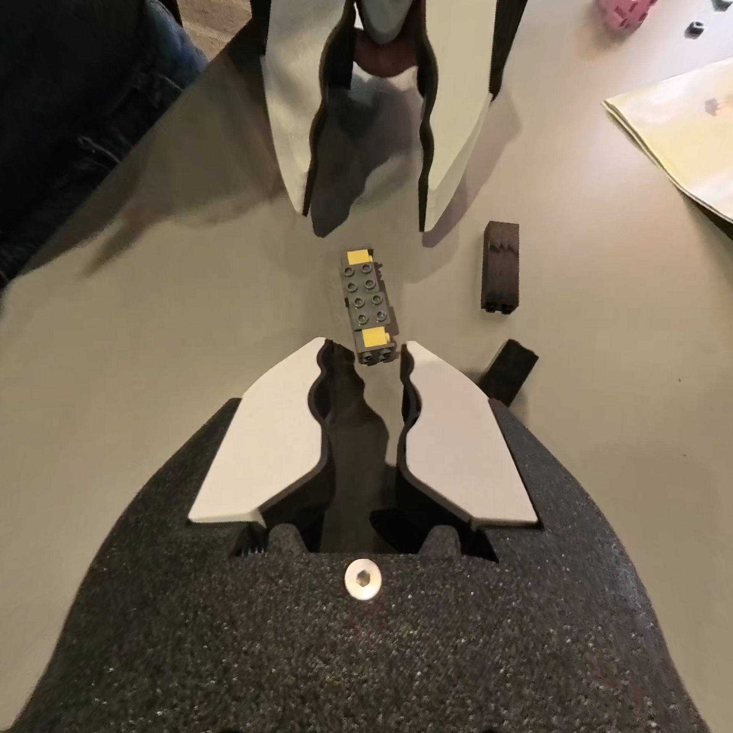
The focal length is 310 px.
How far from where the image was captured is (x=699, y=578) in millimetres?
125

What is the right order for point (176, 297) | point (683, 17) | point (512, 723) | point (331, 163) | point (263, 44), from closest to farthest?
point (512, 723) < point (263, 44) < point (176, 297) < point (331, 163) < point (683, 17)

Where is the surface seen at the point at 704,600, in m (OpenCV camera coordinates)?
(0.136, 0.094, 0.123)

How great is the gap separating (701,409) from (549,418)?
73mm

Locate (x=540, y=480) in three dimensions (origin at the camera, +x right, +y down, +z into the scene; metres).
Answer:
(0.039, 0.026, 0.069)

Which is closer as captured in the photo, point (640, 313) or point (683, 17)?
point (640, 313)

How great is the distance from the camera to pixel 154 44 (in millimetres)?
230

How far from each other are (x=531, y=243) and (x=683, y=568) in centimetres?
16.2

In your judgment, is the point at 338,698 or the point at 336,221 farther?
the point at 336,221

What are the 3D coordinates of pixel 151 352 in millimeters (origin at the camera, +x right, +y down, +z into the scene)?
(-105, -7, 149)

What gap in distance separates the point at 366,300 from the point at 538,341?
0.089 m

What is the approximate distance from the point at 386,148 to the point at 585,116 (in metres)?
0.130

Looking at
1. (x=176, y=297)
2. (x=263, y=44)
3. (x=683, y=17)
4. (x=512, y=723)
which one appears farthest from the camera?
(x=683, y=17)

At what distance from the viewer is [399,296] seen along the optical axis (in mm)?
160

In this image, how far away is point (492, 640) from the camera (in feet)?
0.142

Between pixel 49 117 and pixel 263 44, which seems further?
pixel 49 117

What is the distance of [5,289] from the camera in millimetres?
157

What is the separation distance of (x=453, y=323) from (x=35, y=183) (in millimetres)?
286

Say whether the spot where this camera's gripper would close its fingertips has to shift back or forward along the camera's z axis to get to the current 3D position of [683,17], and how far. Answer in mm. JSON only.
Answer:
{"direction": "forward", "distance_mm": 79}

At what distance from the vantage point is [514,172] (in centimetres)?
18.3

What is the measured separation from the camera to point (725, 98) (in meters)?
0.199

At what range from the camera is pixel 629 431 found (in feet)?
0.465

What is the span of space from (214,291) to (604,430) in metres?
0.201

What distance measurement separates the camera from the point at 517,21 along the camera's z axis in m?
0.115

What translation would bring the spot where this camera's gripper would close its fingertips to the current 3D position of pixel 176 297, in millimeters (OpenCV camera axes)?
(-98, -26, 14)

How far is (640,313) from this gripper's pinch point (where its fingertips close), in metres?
0.142

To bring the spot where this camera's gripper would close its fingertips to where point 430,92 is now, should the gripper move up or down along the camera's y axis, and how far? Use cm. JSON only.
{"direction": "up", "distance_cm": 10.5}
